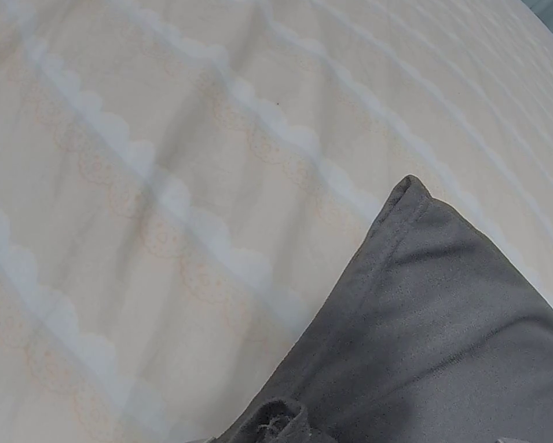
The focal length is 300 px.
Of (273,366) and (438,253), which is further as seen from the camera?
(438,253)

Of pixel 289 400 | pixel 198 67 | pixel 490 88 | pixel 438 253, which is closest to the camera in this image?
pixel 289 400

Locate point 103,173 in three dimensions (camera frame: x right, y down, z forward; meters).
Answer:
(-0.088, -0.027, 0.152)

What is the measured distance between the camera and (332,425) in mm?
113

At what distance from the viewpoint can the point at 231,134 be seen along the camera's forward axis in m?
0.177

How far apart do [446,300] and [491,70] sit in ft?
1.125

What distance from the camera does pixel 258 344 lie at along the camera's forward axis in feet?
0.429

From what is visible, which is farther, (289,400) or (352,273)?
(352,273)

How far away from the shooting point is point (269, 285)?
5.67 inches

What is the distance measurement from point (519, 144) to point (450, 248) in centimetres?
20.4

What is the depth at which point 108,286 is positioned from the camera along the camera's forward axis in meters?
0.130

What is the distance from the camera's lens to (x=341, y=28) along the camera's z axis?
25.4 centimetres

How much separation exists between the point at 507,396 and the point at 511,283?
0.079 metres

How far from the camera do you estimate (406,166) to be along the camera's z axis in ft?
0.646

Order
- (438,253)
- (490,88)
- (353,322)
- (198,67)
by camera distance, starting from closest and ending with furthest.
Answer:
(353,322) → (438,253) → (198,67) → (490,88)

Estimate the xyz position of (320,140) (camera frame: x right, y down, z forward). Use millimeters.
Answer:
(26, -51, 189)

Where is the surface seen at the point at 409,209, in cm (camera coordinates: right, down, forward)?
(7.8, -1.0, 17.0)

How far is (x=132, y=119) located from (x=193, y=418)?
0.155 metres

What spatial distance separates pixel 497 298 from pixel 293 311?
135 millimetres

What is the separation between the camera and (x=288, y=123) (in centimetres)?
18.9

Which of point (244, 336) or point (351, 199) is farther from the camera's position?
point (351, 199)

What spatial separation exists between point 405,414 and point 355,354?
4.4cm

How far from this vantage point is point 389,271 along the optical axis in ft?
0.502
